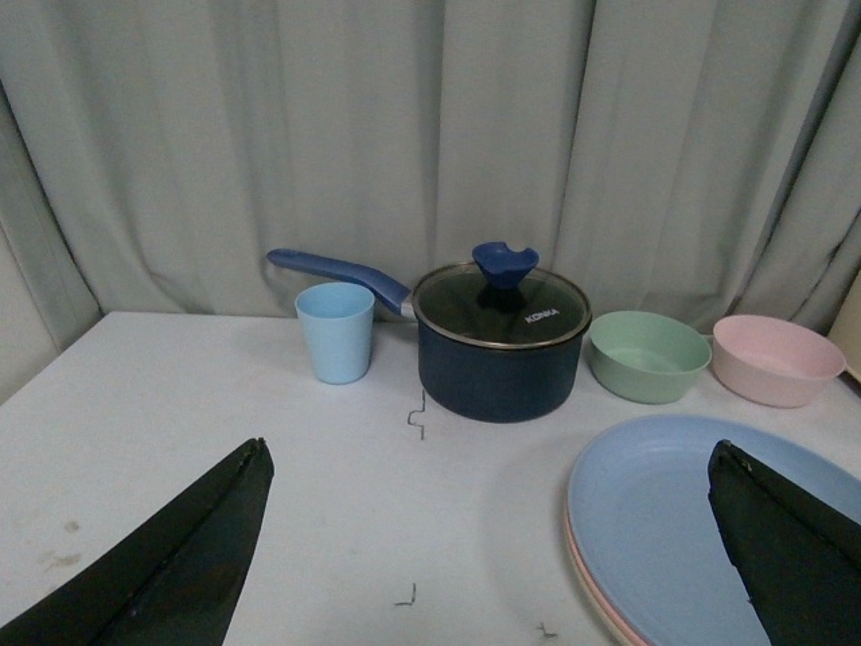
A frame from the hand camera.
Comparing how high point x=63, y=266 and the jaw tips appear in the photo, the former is higher.
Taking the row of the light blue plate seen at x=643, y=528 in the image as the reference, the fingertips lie above it.
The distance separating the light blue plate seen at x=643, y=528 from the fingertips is 0.35 metres.
